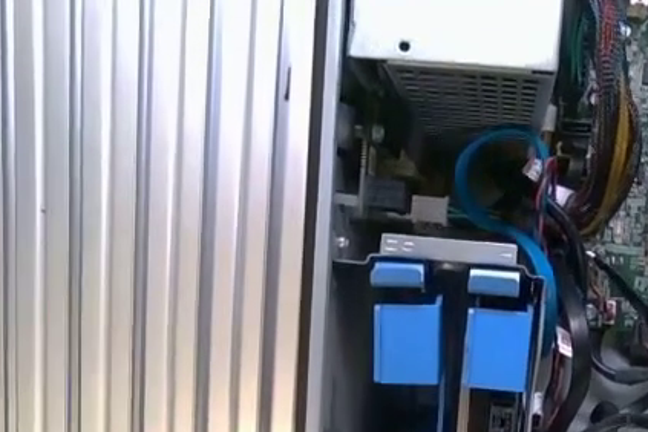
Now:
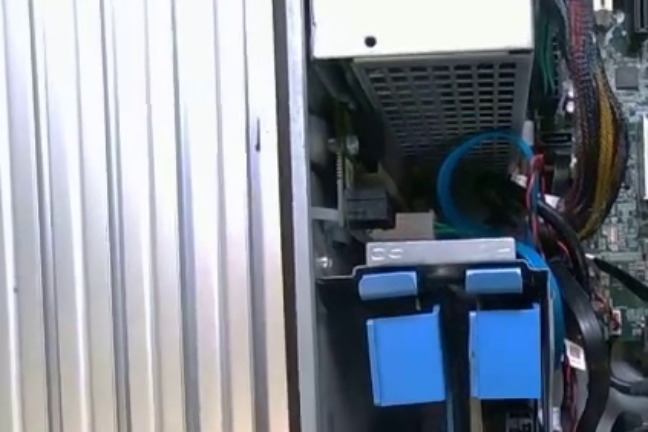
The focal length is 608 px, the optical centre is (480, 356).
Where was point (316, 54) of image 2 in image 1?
[351, 52]
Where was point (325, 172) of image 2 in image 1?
[350, 155]
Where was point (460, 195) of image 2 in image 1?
[476, 181]
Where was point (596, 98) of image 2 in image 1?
[616, 105]
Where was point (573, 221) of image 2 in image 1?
[579, 219]
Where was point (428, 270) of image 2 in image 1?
[435, 264]
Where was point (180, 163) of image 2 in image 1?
[209, 104]
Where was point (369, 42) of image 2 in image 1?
[404, 46]
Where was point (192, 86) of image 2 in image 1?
[227, 28]
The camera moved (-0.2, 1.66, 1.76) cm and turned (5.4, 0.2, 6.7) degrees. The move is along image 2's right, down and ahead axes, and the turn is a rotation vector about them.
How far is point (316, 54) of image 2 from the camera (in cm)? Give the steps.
Same point in image 1: (351, 52)
Lens distortion: small
Corrected for the turn = (351, 52) rotated by (-5.4, -0.2, -6.7) degrees = (324, 137)
Disparity in y = 137 - 54 = 83 px
Pixels from centre = 137 - 356 = -219 px
Depth = (focal length * move down - pixels from centre * move ahead) / disparity = (608 * 1.66 - (-219) * 1.76) / 83 = (1009.28 - (-385.44)) / 83 = 1394.72 / 83 = 16.8 cm
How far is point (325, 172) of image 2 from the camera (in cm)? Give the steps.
Same point in image 1: (350, 155)
Lens distortion: small
Corrected for the turn = (350, 155) rotated by (-5.4, -0.2, -6.7) degrees = (332, 233)
Disparity in y = 233 - 172 = 61 px
Pixels from centre = 233 - 356 = -123 px
Depth = (focal length * move down - pixels from centre * move ahead) / disparity = (608 * 1.66 - (-123) * 1.76) / 61 = (1009.28 - (-216.48)) / 61 = 1225.76 / 61 = 20.1 cm
